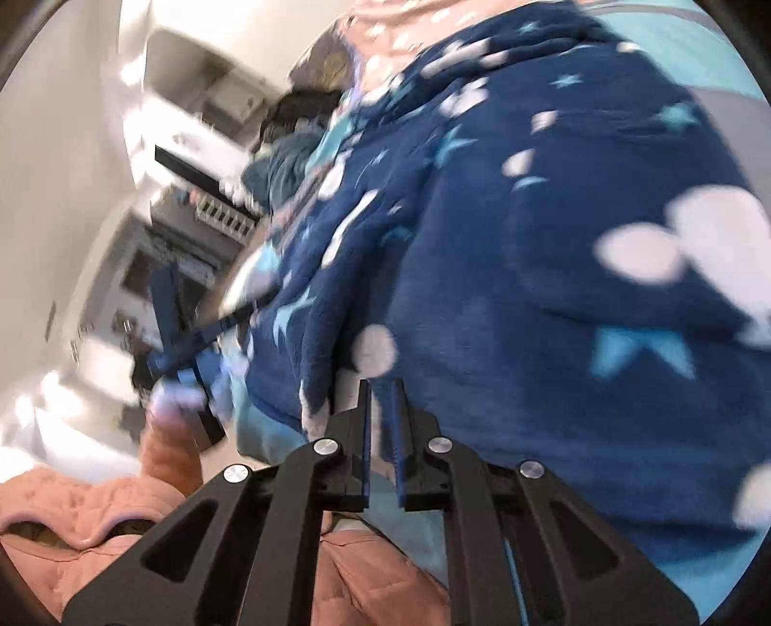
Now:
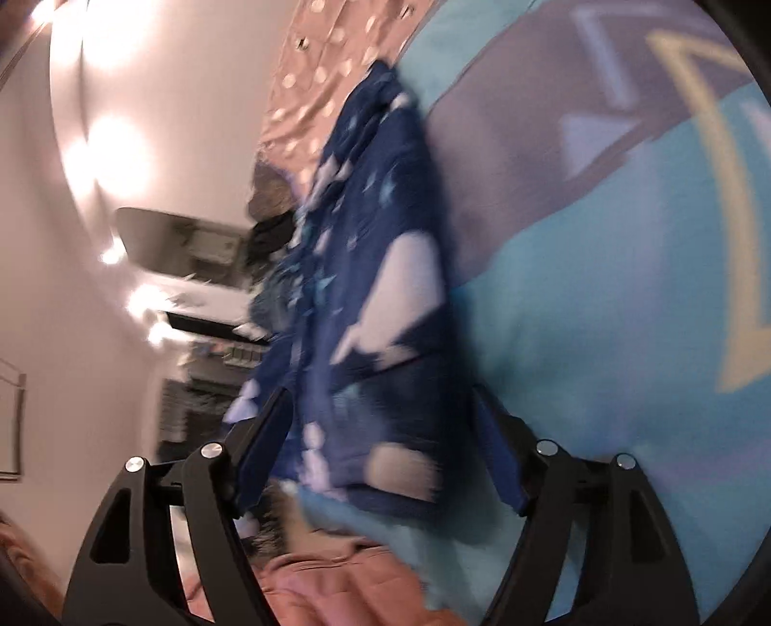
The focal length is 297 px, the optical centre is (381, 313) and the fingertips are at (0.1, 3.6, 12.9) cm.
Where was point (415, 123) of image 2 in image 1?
[666, 80]
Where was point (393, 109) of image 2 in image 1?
[629, 48]
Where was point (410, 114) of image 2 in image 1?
[653, 69]
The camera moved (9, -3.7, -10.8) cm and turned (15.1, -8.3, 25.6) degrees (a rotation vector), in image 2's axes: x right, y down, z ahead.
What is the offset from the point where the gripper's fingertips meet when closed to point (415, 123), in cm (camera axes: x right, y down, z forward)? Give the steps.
Same point in image 1: (666, 80)
Lens distortion: too large to triangulate
Depth by eye ≈ 20.8 cm
Right of the camera ≈ 2.8 cm
Down from the camera ≈ -15.8 cm
Offset = (right, down, depth) − fingertips = (2.8, -15.8, 20.8) − (0.1, 3.6, 12.9) = (2.7, -19.4, 7.9) cm
Between the fingers? no
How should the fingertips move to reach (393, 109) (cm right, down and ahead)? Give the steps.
Same point in image 1: (629, 48)
Lens distortion: too large to triangulate
Depth by eye ≈ 22.6 cm
Right of the camera ≈ 1.2 cm
Down from the camera ≈ -18.7 cm
Offset = (right, down, depth) − fingertips = (1.2, -18.7, 22.6) − (0.1, 3.6, 12.9) = (1.1, -22.3, 9.7) cm
Between the fingers? no
